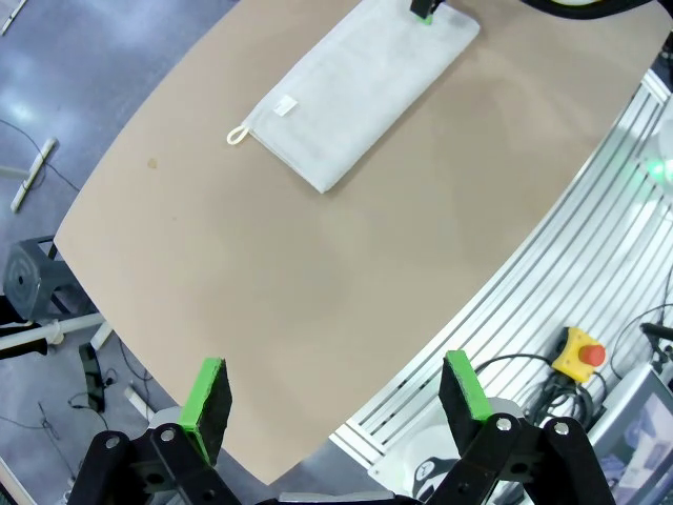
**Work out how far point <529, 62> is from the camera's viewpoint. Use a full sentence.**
Point <529, 62> is at a depth of 48.3 cm.

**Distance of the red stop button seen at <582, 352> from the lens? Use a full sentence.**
The distance between the camera and the red stop button seen at <582, 352> comes out to 54.8 cm.

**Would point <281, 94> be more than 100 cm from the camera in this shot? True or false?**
False.

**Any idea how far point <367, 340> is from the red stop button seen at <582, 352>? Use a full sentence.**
The real-world distance between point <367, 340> and the red stop button seen at <582, 352> is approximately 38.3 cm.

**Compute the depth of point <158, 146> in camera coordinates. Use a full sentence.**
The camera sees point <158, 146> at a depth of 55.9 cm.

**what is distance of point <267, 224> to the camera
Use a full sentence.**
Relative to the camera, point <267, 224> sits at a depth of 53.8 cm.

